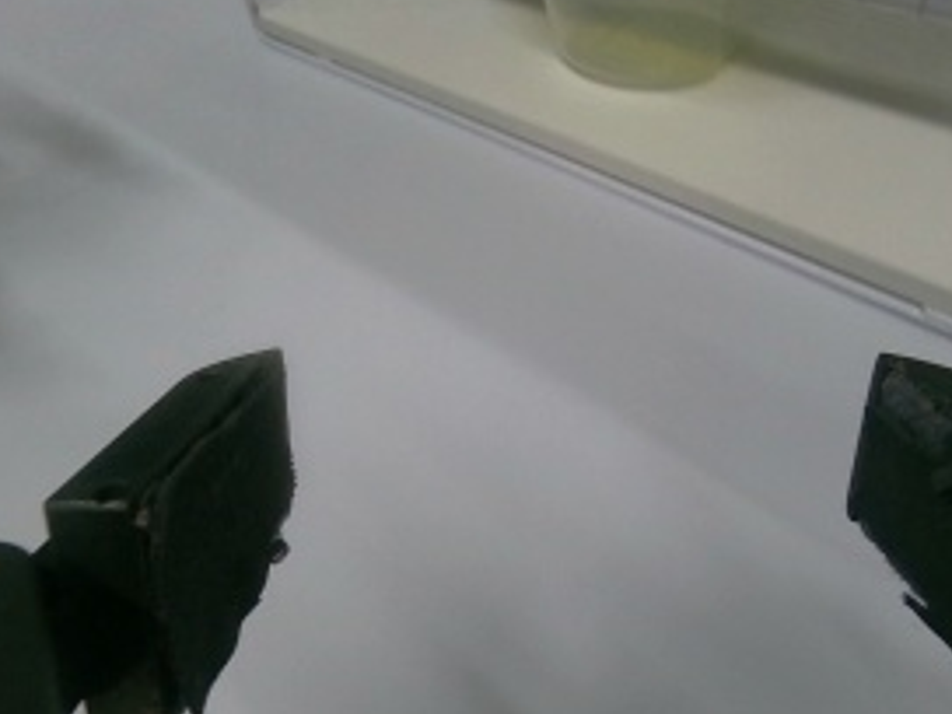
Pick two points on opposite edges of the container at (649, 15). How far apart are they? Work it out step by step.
Actual size: about 6.7 cm
Edges: (547, 15), (726, 15)
Size in pixels = 726 - 547 = 179 px
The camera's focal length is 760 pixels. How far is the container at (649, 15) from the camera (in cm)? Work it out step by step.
Depth = focal length * actual size / size in pixels = 760 * 6.7 / 179 = 28.4 cm
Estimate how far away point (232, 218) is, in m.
0.289
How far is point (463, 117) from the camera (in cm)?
31.4
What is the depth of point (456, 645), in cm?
17.2
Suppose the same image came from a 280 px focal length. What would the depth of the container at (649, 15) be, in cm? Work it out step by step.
Depth = focal length * actual size / size in pixels = 280 * 6.7 / 179 = 10.5 cm
